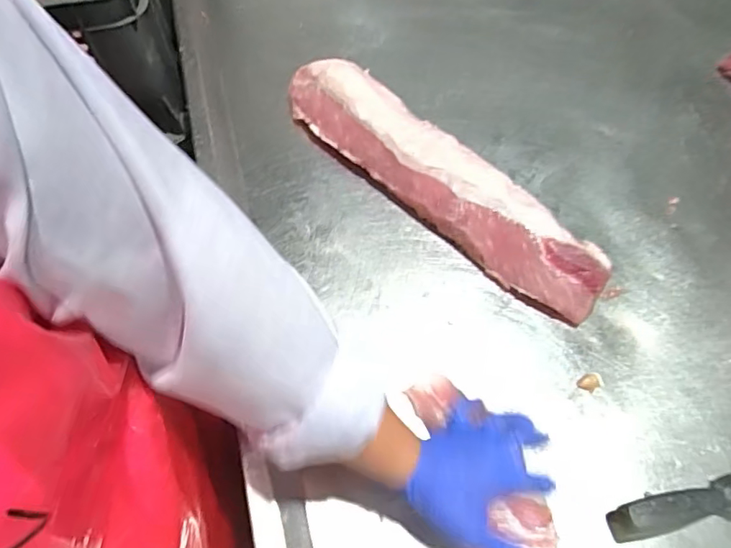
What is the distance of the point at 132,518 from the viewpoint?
31.5 cm

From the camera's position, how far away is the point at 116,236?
262mm

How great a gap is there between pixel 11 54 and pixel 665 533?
0.607 m

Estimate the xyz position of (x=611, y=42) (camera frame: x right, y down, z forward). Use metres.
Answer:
(0.393, -0.371, 0.852)

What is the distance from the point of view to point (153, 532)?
13.16 inches

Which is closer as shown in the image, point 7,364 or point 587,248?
point 7,364

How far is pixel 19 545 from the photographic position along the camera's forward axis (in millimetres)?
203

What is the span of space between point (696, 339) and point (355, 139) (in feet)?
1.529

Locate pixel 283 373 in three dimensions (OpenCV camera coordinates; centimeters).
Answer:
(-5.3, 6.5, 34.7)

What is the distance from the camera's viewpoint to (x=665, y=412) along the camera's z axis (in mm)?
559

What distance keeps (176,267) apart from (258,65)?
637 millimetres

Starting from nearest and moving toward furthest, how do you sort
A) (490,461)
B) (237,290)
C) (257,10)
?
(237,290) → (490,461) → (257,10)

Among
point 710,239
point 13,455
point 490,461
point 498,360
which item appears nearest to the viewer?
point 13,455

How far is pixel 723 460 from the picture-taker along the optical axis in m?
0.528

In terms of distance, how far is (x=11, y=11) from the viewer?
216mm

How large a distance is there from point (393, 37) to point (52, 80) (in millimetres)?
711

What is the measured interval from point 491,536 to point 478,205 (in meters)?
0.348

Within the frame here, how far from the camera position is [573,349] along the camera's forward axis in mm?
593

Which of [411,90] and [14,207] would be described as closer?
[14,207]

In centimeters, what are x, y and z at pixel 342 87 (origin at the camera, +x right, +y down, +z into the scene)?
(-3.1, -24.7, 70.3)

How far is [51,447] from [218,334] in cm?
10.3

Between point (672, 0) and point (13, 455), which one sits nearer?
point (13, 455)

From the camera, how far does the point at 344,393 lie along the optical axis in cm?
38.6
